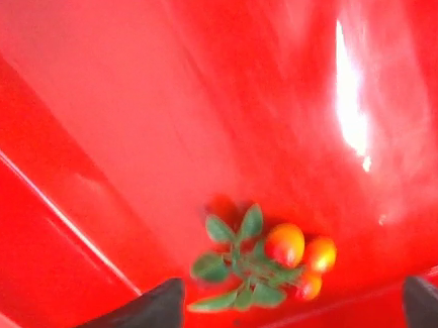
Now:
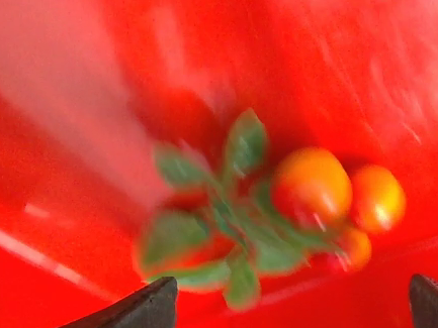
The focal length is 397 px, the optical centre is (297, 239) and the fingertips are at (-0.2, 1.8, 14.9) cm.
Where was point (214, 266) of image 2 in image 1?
[229, 295]
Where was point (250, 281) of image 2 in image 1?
[249, 305]
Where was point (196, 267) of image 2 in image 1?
[218, 296]
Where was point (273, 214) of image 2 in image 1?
[265, 262]
